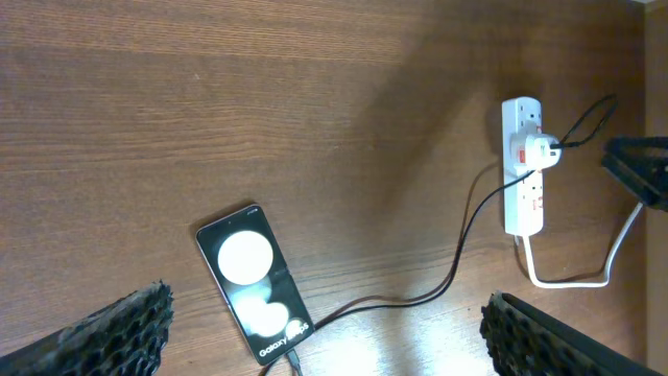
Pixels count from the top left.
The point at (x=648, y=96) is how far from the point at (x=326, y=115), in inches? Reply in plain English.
The point at (x=326, y=115) and the point at (x=648, y=96) sit about 28.0 inches from each other.

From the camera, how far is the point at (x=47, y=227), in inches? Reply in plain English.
From the viewpoint of this photo, the point at (x=47, y=227) is 11.4 inches away.

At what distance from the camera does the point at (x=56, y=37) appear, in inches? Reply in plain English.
The point at (x=56, y=37) has a depth from the camera of 11.3 inches.

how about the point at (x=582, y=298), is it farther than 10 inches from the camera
Yep.

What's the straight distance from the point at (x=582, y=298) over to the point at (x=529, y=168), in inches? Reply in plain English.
The point at (x=529, y=168) lies at a distance from the point at (x=582, y=298) of about 13.0 inches.

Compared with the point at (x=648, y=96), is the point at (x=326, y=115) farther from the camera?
Nope.

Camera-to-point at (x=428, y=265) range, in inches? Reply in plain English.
The camera's distance to the point at (x=428, y=265) comes out to 18.2 inches.

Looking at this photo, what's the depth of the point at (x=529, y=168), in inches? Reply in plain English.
The point at (x=529, y=168) is at a depth of 18.7 inches.

